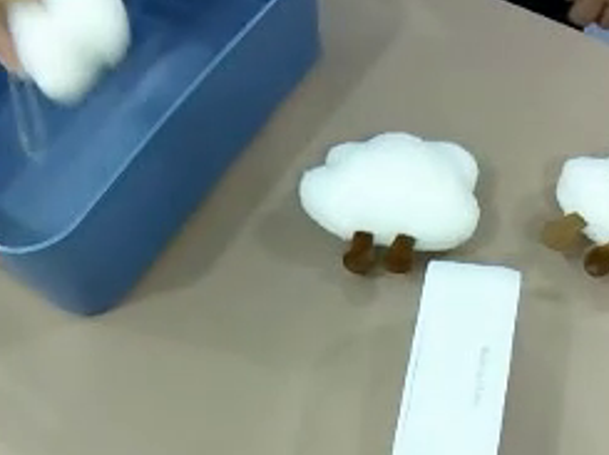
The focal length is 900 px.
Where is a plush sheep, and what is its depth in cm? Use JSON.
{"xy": [389, 190], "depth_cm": 50.0}
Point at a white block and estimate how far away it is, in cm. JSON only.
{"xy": [456, 384], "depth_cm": 41.4}
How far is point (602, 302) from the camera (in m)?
0.499
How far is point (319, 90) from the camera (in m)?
0.591
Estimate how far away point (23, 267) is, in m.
0.464
